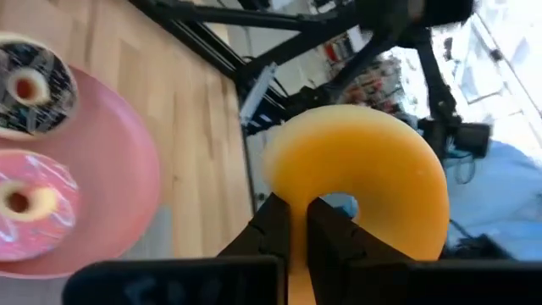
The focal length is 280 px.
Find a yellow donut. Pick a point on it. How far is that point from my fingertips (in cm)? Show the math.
Where the fingertips would meet: pixel (298, 202), depth ≈ 11.0 cm
Yellow donut: pixel (345, 149), depth ≈ 9.4 cm
Forward = object depth - fingertip depth = 9.4 - 11.0 = -1.6 cm
Right of the fingertips ≈ 1.5 cm
Down from the fingertips ≈ -2.1 cm
Total distance = sqrt(forward^2 + right^2 + down^2) = sqrt((-1.6)^2 + 1.5^2 + (-2.1)^2) = 3.0 cm
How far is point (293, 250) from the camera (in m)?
0.091
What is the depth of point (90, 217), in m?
0.261
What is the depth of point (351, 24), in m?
0.545
